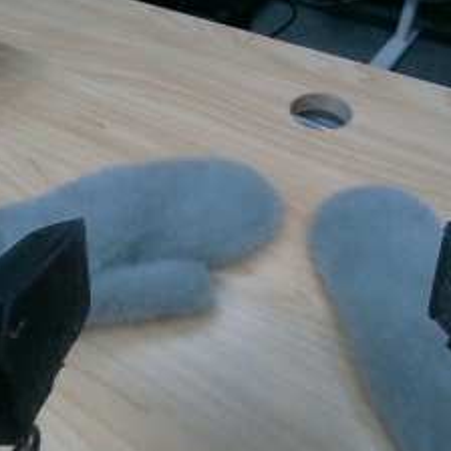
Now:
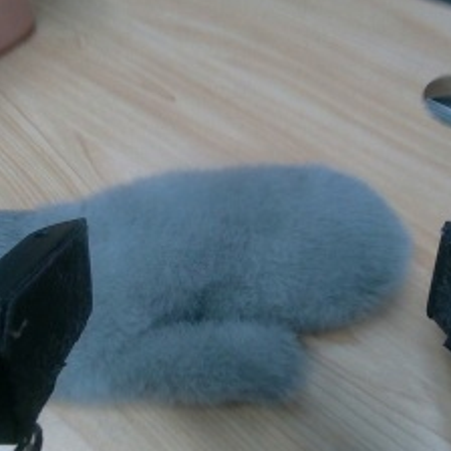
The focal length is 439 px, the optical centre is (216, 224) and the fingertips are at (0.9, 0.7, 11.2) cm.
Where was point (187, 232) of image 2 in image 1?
[121, 204]
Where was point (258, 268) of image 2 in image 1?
[174, 224]
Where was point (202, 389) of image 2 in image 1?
[141, 306]
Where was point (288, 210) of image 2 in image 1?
[192, 185]
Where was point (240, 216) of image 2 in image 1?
[158, 191]
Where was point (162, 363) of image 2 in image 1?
[110, 290]
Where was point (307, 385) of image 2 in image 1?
[216, 299]
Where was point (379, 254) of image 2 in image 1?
[258, 208]
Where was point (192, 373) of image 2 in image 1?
[132, 295]
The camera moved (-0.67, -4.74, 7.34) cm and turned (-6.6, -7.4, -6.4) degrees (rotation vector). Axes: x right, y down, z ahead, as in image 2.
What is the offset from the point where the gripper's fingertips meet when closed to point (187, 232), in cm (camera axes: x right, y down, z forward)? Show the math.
Same point in image 1: (121, 204)
Lens distortion: small
With the camera's turn undone = (121, 204) rotated by (6.6, 7.4, 6.4) degrees = (184, 146)
Shift in y = 146 - 232 = -86 px
Pixels from centre = 146 - 224 = -78 px
Depth = (focal length * move down - pixels from centre * move ahead) / shift = (439 * (-4.74) - (-78) * 7.34) / (-86) = (-2080.86 - (-572.52)) / (-86) = -1508.34 / (-86) = 17.5 cm
Right of the camera = (x - centre x) * depth / focal length = (187 - 216) * 17.5 / 439 = -1.2 cm
Down from the camera = (y - centre y) * depth / focal length = (232 - 224) * 17.5 / 439 = 0.3 cm
Offset = (right, down, depth) - fingertips = (-1.2, 0.3, 17.5) - (0.9, 0.7, 11.2) = (-2.1, -0.4, 6.3) cm
Is that point where the fingertips would close? no
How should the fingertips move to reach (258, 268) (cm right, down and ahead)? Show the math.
Same point in image 1: (174, 224)
Lens distortion: small
With the camera's turn undone = (174, 224) rotated by (6.6, 7.4, 6.4) degrees = (234, 172)
Shift in y = 172 - 268 = -96 px
Pixels from centre = 172 - 224 = -52 px
Depth = (focal length * move down - pixels from centre * move ahead) / shift = (439 * (-4.74) - (-52) * 7.34) / (-96) = (-2080.86 - (-381.68)) / (-96) = -1699.18 / (-96) = 17.7 cm
Right of the camera = (x - centre x) * depth / focal length = (258 - 216) * 17.7 / 439 = 1.7 cm
Down from the camera = (y - centre y) * depth / focal length = (268 - 224) * 17.7 / 439 = 1.8 cm
Offset = (right, down, depth) - fingertips = (1.7, 1.8, 17.7) - (0.9, 0.7, 11.2) = (0.8, 1.1, 6.5) cm
Is that point where the fingertips would close? no
